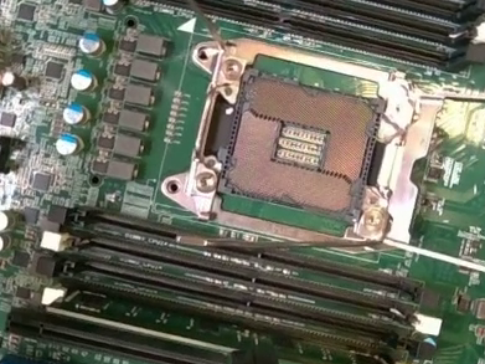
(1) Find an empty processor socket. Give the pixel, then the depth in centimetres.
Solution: (298, 147), 20.3 centimetres
